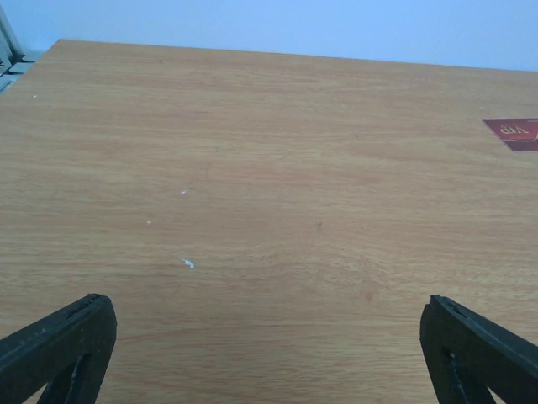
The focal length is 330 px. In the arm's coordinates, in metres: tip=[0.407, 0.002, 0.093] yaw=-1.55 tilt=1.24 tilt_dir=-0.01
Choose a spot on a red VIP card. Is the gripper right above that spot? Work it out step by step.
Red VIP card: at (518, 134)
Spot straight below the gripper: (253, 397)
Error right in the picture ≈ 0.260 m
Error up in the picture ≈ 0.241 m
Picture right, in the arm's axes = (cos(yaw), sin(yaw)) = (cos(-1.55), sin(-1.55)) = (0.021, -1.000)
Picture up, in the arm's axes = (-sin(yaw), cos(yaw)) = (1.000, 0.021)
Move = error right * picture right + error up * picture up = 0.260 * (0.021, -1.000) + 0.241 * (1.000, 0.021) = (0.246, -0.255) m
New position = tip + move = (0.407, 0.002) + (0.246, -0.255) = (0.653, -0.253) m
Length of the move = sqrt(0.246^2 + (-0.255)^2) = 0.354 m
Lined up (within 0.02 m)? 0.354 >= 0.02, so no
